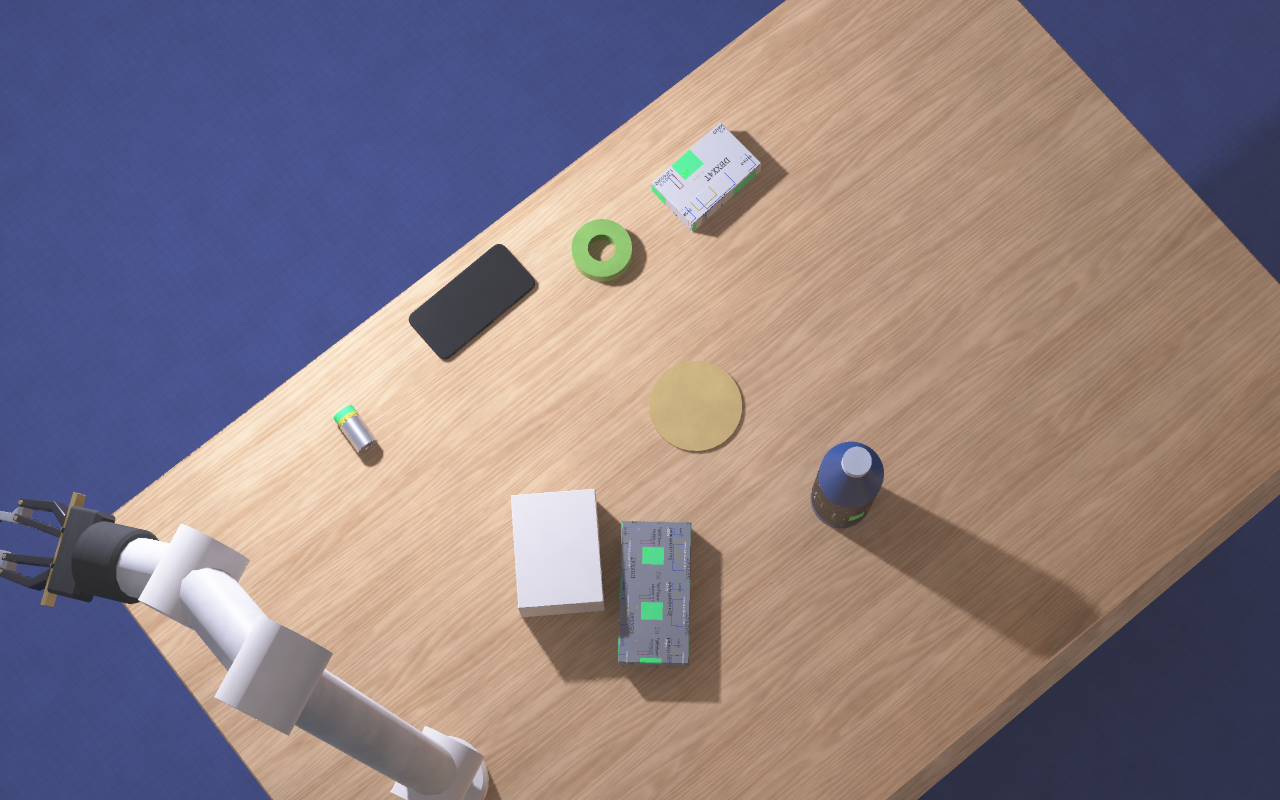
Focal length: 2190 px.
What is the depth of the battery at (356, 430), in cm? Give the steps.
Real size ≈ 5.5 cm
Edges: (341, 409), (369, 448)
Size in the image = √((369 − 341)² + (448 − 409)²) = 48 px
Distance = focal length × real size / size in the image = 2190 × 5.5 / 48 = 250.9 cm
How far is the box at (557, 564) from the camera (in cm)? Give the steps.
Real size ≈ 13.3 cm
Edges: (552, 492), (561, 613)
Size in the image = √((561 − 552)² + (613 − 492)²) = 121 px
Distance = focal length × real size / size in the image = 2190 × 13.3 / 121 = 240.7 cm
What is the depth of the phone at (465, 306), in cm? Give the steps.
Real size ≈ 14.1 cm
Edges: (424, 340), (519, 262)
Size in the image = √((519 − 424)² + (340 − 262)²) = 123 px
Distance = focal length × real size / size in the image = 2190 × 14.1 / 123 = 251.0 cm
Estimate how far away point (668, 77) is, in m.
3.427
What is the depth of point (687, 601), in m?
2.383
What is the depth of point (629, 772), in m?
2.373
